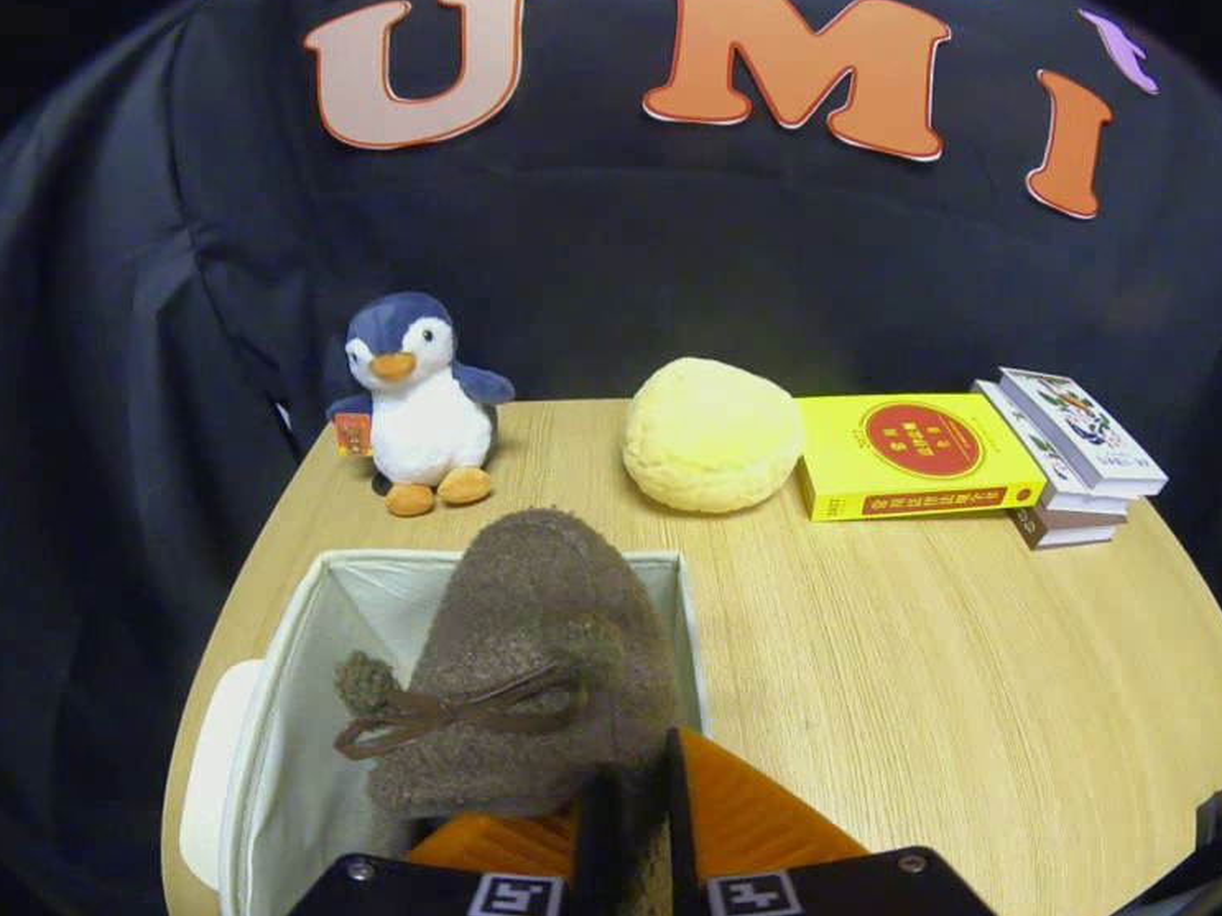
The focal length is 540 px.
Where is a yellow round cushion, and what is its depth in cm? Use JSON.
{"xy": [711, 433], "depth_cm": 42.6}
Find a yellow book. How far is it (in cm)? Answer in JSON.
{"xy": [915, 458], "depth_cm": 48.9}
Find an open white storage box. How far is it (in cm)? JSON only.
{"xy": [293, 707], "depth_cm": 19.4}
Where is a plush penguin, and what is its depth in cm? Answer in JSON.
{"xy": [415, 405], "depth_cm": 44.0}
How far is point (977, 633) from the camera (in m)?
0.390
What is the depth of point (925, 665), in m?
0.371
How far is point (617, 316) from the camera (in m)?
0.640
